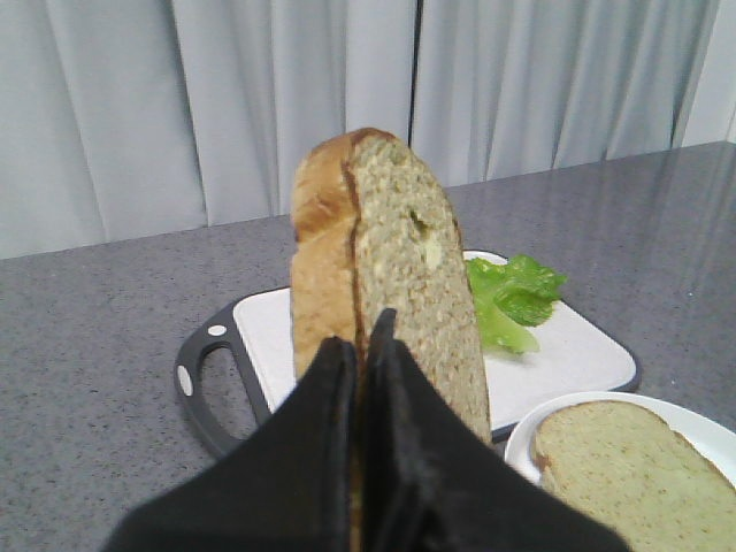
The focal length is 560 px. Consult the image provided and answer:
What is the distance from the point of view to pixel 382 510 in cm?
8.2

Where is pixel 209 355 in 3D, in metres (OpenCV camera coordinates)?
(-0.135, 0.089, 0.478)

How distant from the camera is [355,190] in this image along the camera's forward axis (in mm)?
141

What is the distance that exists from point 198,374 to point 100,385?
78 mm

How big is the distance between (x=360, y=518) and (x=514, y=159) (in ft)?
2.689

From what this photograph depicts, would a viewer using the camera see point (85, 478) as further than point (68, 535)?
Yes

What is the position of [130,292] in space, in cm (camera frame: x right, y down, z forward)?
(-23.7, 4.2, 56.5)

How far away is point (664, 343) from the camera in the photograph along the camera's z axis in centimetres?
51.0

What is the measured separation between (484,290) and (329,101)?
0.324 m

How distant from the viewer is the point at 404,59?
0.708m

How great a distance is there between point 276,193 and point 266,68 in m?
0.155

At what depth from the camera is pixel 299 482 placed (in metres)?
0.065

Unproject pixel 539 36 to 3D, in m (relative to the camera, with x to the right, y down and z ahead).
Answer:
(0.235, -0.295, 0.783)

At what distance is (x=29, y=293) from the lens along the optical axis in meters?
0.561

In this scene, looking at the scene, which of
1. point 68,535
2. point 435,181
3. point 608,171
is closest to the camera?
point 435,181

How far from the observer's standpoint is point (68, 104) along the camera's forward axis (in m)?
0.575

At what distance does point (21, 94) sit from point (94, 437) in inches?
14.03

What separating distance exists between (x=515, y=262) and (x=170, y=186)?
0.399 metres

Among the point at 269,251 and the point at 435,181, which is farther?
the point at 269,251

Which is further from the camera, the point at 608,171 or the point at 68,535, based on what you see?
the point at 608,171

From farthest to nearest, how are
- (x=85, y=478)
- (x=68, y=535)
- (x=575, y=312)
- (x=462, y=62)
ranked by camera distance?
1. (x=462, y=62)
2. (x=575, y=312)
3. (x=85, y=478)
4. (x=68, y=535)

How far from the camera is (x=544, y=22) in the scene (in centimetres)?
77.5

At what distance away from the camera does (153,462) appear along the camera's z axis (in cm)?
38.1
